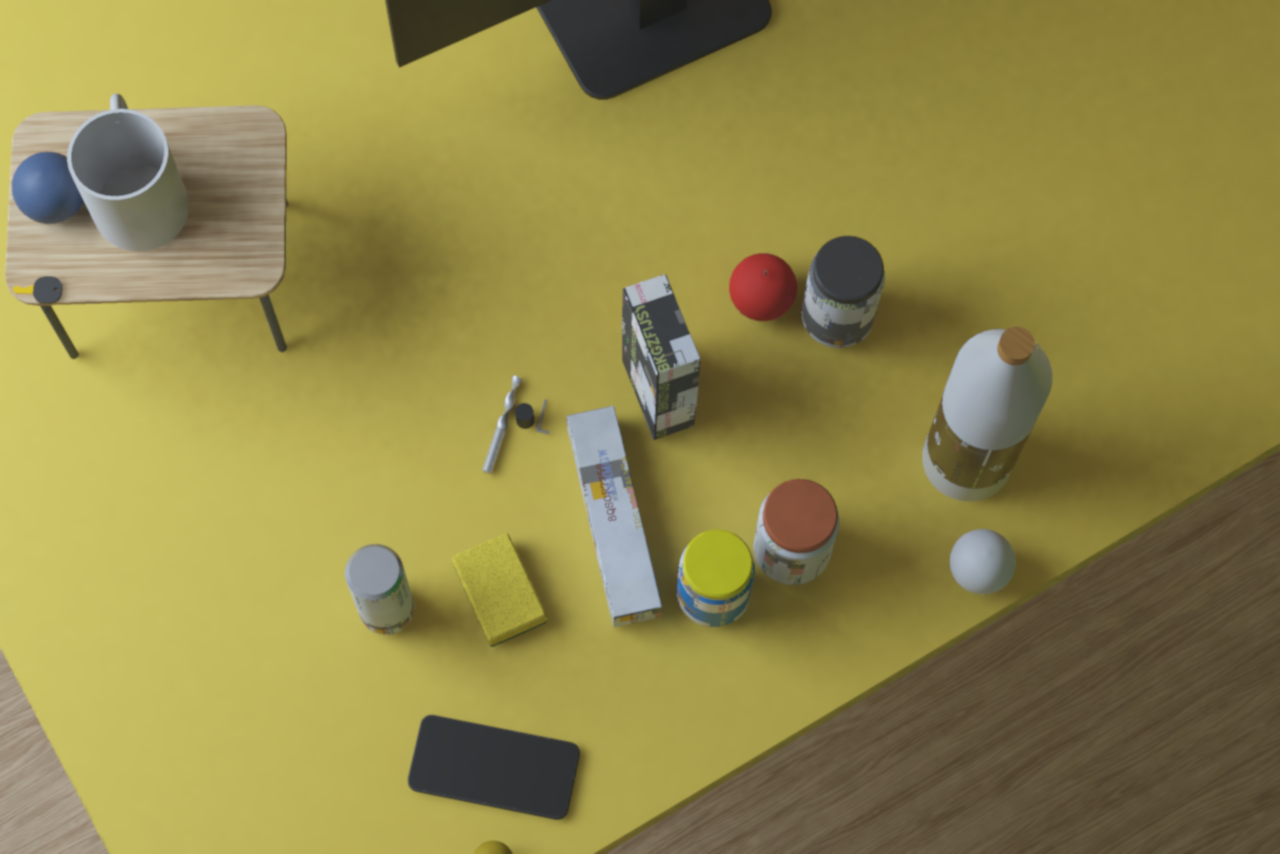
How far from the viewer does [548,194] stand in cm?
245.8

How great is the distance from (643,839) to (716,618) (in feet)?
2.92

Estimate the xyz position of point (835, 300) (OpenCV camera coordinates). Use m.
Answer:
(0.186, -0.120, 2.298)

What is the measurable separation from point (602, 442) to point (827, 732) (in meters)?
0.94

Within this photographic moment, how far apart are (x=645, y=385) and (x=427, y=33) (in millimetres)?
410

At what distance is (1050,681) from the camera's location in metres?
3.16

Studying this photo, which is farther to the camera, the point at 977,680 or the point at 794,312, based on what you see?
the point at 977,680

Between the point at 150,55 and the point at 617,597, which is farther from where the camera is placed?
the point at 150,55

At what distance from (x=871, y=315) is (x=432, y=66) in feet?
1.76

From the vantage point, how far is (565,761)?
225.7 cm

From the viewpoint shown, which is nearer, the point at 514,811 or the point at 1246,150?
the point at 514,811

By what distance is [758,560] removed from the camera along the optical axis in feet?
7.59

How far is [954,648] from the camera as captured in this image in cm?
317.7

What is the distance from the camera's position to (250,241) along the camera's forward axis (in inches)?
88.18

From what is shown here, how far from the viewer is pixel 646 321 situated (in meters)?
2.21

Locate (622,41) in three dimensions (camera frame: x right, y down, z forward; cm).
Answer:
(-1.8, -39.9, 250.6)

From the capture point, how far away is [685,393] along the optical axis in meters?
2.28
